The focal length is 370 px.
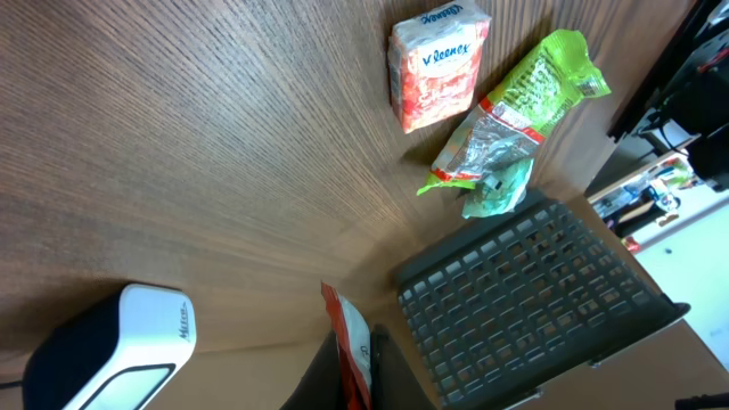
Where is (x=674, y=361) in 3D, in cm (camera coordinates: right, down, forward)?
(54.4, 27.4, 63.4)

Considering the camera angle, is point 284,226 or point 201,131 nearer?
point 201,131

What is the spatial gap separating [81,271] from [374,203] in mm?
259

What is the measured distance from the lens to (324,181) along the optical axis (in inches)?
12.43

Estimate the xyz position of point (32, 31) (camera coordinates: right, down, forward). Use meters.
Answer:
(-0.121, -0.063, 0.135)

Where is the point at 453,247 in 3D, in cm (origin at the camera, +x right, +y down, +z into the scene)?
(17.0, 8.1, 67.7)

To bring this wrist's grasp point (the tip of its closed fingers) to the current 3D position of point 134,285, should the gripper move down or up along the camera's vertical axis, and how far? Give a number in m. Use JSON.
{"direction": "down", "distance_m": 0.034}

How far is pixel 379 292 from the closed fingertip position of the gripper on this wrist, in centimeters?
72.1

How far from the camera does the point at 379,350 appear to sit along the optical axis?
75 mm

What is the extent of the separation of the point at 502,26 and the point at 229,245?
0.281 metres

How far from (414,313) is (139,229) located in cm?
50.4

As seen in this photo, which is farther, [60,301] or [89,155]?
[60,301]

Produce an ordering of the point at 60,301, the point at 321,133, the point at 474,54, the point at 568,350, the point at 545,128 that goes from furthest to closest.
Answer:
the point at 568,350 → the point at 545,128 → the point at 60,301 → the point at 321,133 → the point at 474,54

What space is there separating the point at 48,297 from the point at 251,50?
25.0 centimetres

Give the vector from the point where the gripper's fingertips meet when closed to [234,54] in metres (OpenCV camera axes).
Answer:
(-0.062, -0.108, 0.084)

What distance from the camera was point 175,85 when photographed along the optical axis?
0.587 feet

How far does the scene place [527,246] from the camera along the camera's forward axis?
2.067ft

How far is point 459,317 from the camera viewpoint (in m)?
0.627

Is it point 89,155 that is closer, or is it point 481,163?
point 89,155

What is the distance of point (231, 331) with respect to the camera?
1.817 ft

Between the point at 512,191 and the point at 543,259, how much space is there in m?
0.262

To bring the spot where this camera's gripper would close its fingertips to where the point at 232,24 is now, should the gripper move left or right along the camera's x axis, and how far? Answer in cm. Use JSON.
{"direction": "left", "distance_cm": 5.8}

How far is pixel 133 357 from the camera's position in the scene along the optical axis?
0.929ft

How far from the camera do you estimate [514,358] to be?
1.885ft

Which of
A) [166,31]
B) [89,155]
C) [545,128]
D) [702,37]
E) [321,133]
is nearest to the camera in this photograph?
[166,31]

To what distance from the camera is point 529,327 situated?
1.912ft

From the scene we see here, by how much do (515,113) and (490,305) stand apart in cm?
40.0
